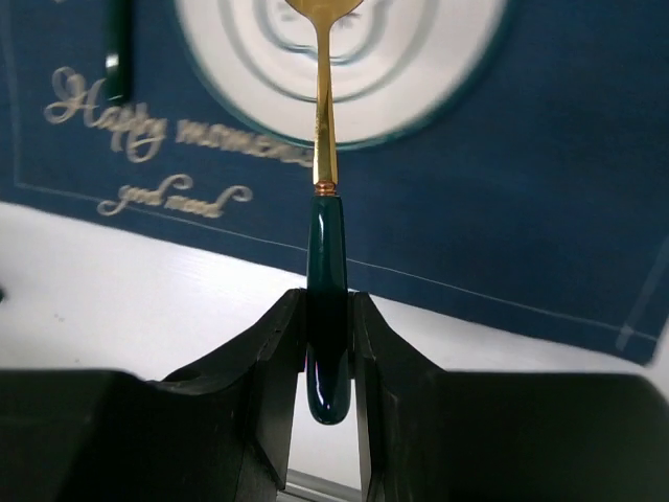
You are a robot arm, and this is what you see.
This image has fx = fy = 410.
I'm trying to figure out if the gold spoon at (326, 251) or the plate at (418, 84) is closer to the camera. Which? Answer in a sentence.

The nearer to the camera, of the gold spoon at (326, 251) and the plate at (418, 84), is the gold spoon.

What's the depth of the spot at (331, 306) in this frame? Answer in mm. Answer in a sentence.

From the viewpoint of this photo, the spot at (331, 306) is 134 millimeters away.

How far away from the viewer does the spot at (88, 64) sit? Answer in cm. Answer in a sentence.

The spot at (88, 64) lies at roughly 26.2 centimeters from the camera.

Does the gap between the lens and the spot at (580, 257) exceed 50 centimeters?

Nope.

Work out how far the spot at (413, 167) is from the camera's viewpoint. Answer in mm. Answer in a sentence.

The spot at (413, 167) lies at roughly 241 millimeters from the camera.

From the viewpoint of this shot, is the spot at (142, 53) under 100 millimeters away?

Nope.

